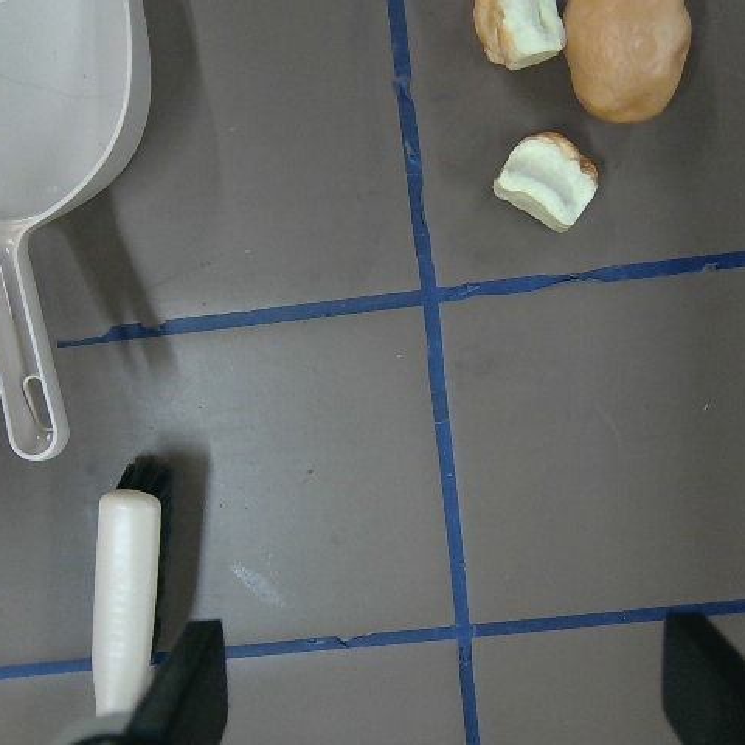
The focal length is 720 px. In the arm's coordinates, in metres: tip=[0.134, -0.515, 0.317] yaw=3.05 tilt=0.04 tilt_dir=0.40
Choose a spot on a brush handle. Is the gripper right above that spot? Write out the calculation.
Brush handle: pixel (128, 544)
Going straight down, the gripper lands at: (423, 395)
Error right in the picture ≈ -0.183 m
Error up in the picture ≈ -0.081 m
Picture right, in the arm's axes = (cos(yaw), sin(yaw)) = (cos(3.05), sin(3.05)) = (-0.996, 0.091)
Picture up, in the arm's axes = (-sin(yaw), cos(yaw)) = (-0.091, -0.996)
Move = error right × picture right + error up × picture up = -0.183 × (-0.996, 0.091) + (-0.081) × (-0.091, -0.996) = (0.190, 0.064) m
New position = tip + move = (0.134, -0.515) + (0.190, 0.064) = (0.324, -0.451) m
Distance to move = √(0.190² + 0.064²) = 0.200 m
Lined up (within 0.02 m)? 0.200 ≥ 0.02, so no
